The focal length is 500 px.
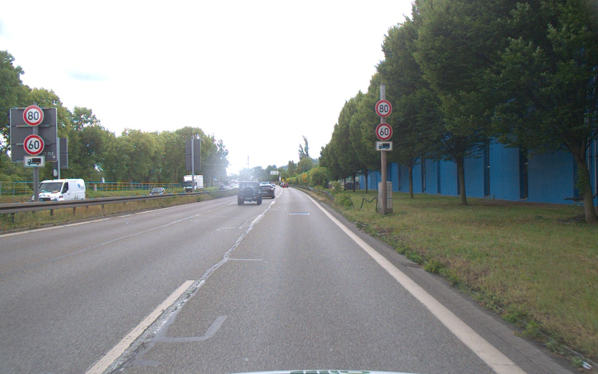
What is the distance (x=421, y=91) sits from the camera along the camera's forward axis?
26980 millimetres

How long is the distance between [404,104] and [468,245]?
17885mm

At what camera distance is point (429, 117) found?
2696 cm

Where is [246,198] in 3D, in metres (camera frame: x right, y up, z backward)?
(-4.14, -0.98, -36.17)

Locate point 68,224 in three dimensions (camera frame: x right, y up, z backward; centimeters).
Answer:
(-891, -146, -1905)

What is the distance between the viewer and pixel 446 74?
53.0 ft

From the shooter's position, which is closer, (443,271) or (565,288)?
(565,288)

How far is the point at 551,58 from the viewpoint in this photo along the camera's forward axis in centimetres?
1614

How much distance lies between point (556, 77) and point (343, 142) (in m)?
52.0

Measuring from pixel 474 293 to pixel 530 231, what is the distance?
7.15 meters

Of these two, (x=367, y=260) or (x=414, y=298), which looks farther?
(x=367, y=260)

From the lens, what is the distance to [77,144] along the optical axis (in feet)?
221

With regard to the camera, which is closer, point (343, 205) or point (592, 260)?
point (592, 260)

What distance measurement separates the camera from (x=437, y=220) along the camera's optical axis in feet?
60.9

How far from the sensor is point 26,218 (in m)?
17.0

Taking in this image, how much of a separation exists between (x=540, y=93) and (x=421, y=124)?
12.2 meters

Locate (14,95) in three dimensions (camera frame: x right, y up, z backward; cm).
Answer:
(-2677, 775, -4646)

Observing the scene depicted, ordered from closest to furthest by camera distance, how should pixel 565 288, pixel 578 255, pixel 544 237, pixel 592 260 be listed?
1. pixel 565 288
2. pixel 592 260
3. pixel 578 255
4. pixel 544 237

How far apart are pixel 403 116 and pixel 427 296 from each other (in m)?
22.0

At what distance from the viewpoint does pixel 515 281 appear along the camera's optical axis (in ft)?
24.6

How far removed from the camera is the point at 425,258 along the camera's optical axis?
10278 millimetres

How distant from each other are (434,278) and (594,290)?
108 inches

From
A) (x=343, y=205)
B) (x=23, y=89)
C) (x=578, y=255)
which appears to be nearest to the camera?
(x=578, y=255)
